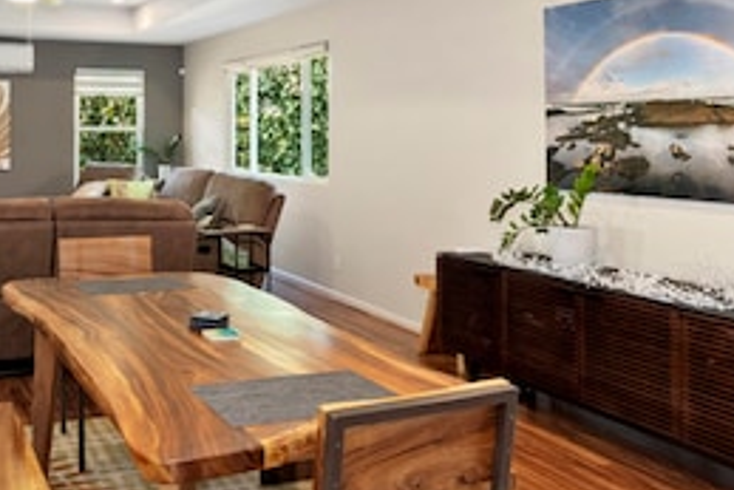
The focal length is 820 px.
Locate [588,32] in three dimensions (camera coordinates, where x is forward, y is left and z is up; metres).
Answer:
(4.33, -1.04, 1.06)

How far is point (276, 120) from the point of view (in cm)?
761

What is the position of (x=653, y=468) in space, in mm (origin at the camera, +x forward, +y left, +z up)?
(3714, -1067, -863)

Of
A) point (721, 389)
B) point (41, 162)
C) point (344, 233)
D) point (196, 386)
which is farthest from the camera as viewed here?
point (41, 162)

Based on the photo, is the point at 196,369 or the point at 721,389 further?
the point at 721,389

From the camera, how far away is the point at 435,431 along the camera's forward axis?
5.45ft

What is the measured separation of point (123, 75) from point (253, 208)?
342 centimetres

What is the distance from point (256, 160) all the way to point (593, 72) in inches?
168

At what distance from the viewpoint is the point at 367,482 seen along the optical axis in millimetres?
1586

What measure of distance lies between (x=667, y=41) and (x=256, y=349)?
2.62 metres

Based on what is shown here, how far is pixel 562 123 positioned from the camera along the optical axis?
452 centimetres

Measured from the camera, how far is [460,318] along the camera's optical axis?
14.7 feet

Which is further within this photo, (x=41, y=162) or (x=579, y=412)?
(x=41, y=162)

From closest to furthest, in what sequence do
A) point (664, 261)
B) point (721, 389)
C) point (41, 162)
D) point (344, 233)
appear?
point (721, 389) → point (664, 261) → point (344, 233) → point (41, 162)

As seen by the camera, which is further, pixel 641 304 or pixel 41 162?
pixel 41 162

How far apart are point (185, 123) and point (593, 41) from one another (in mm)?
6038

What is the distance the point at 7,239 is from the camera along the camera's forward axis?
13.3 ft

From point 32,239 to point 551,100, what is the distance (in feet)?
9.27

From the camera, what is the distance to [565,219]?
446 centimetres

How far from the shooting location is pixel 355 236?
641 cm

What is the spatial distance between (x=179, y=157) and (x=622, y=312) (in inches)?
262

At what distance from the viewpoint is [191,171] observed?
8.08 meters

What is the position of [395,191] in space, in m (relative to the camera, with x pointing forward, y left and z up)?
(5.90, -0.15, 0.39)
